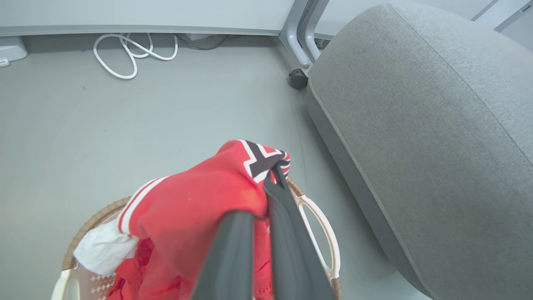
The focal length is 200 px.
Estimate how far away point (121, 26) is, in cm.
44.6
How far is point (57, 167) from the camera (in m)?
0.344
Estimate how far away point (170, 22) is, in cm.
48.6
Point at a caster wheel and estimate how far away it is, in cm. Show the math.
Location: (297, 76)
Edge pixels: (298, 69), (298, 89)
Span in the image = 89 - 69 = 20 px
Actual span ≈ 6.3 cm
Depth = focal length × actual span / span in the image = 200 × 6.3 / 20 = 63.0 cm
